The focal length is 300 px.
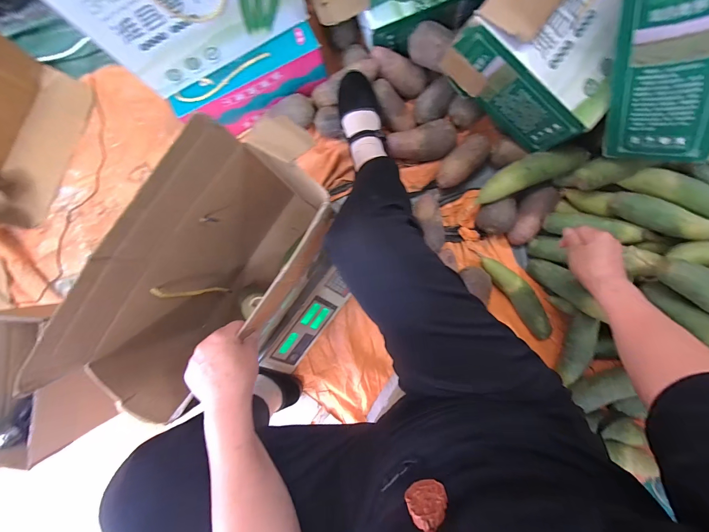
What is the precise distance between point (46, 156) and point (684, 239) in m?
1.501

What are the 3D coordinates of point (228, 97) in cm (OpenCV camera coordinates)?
(-27.0, -36.1, 63.9)

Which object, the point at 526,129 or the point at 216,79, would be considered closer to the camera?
the point at 526,129

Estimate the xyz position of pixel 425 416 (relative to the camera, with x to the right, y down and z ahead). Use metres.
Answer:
(0.086, 0.181, 0.358)

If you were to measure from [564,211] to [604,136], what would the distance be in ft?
0.566

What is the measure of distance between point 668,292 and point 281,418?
82.9 centimetres

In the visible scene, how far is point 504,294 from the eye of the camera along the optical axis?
2.272ft

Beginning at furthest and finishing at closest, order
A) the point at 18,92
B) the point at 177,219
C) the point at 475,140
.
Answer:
the point at 18,92 → the point at 475,140 → the point at 177,219

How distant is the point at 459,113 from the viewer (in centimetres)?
67.5

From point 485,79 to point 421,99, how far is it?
164 millimetres

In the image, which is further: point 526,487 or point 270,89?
point 270,89

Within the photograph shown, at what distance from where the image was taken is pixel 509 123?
60.0 cm

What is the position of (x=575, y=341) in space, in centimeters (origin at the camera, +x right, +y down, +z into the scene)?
(46.5, 15.8, 62.6)

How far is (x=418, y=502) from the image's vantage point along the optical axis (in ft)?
0.820

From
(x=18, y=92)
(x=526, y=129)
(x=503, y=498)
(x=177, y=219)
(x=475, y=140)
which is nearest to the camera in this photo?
(x=503, y=498)

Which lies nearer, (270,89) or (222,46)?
(222,46)

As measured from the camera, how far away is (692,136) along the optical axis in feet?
1.436

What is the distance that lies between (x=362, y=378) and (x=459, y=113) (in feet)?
2.140

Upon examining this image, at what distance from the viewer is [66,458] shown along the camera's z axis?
997 millimetres

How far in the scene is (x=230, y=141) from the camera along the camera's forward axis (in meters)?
0.350

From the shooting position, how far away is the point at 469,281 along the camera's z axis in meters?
0.659

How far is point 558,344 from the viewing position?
0.681 meters

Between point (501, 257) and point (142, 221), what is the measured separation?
2.291 feet
